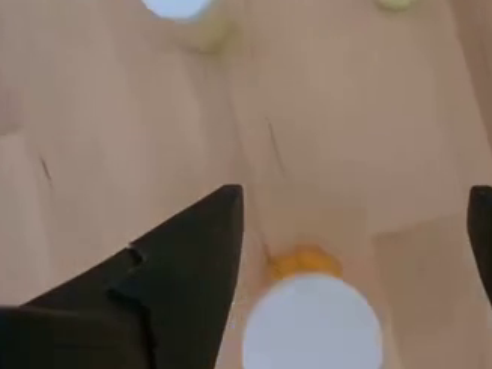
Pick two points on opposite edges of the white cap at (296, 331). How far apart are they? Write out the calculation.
Physical size ≈ 4.1 cm
Edges: (244, 331), (379, 331)
Apparent size = 379 - 244 = 135 px
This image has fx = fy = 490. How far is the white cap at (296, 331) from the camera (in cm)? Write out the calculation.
Distance from the camera = focal length * physical size / apparent size = 490 * 4.1 / 135 = 14.9 cm
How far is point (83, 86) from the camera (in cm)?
21.5
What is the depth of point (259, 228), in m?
0.22
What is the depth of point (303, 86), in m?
0.22
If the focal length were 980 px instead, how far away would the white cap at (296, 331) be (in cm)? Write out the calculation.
Distance from the camera = focal length * physical size / apparent size = 980 * 4.1 / 135 = 29.8 cm
